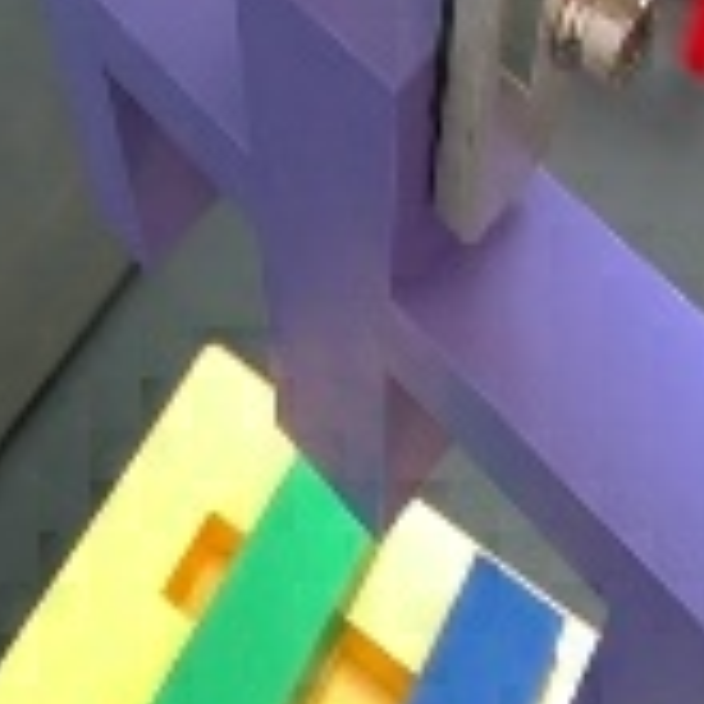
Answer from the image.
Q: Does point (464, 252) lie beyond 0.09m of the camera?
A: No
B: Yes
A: B
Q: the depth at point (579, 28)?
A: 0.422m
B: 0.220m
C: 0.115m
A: C
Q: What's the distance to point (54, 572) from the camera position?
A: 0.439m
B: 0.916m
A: A
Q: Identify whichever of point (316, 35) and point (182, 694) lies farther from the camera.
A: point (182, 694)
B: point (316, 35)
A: A
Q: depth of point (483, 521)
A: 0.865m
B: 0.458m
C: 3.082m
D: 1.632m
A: B
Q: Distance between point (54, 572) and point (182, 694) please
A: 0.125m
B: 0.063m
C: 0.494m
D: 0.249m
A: A
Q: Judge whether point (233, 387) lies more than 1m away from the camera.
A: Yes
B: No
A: B
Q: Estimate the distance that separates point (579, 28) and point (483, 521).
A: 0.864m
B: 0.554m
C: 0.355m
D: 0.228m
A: C
